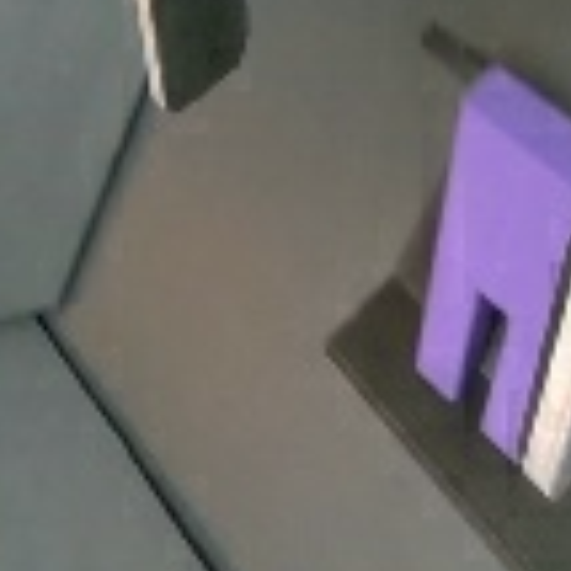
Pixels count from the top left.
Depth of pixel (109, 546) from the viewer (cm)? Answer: Around 41.9 centimeters.
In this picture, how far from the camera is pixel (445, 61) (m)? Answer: Looks like 0.280 meters.
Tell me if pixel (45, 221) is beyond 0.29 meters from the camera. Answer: Yes
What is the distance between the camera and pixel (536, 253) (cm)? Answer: The depth is 26.2 centimeters.
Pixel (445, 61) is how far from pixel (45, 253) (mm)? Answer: Close to 262 millimeters.
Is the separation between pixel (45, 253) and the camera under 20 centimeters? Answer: No
